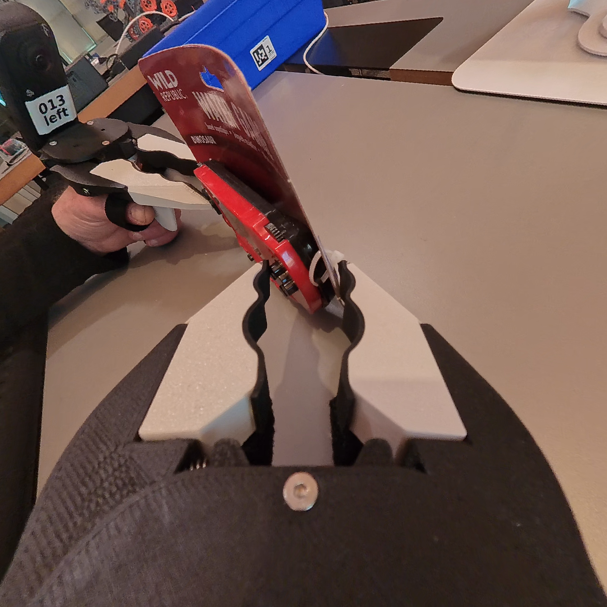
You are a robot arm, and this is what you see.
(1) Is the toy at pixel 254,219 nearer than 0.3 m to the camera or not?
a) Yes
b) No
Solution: a)
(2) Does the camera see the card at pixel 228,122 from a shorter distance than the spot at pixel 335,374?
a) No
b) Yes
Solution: b)
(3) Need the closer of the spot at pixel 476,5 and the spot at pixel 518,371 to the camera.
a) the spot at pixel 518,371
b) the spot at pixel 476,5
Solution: a)
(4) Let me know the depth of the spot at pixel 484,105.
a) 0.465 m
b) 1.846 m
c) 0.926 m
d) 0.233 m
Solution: d)
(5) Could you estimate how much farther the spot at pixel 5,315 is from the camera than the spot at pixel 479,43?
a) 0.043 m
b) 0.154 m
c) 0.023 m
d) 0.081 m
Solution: a)
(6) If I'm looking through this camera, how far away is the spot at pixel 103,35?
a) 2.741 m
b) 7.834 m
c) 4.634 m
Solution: c)
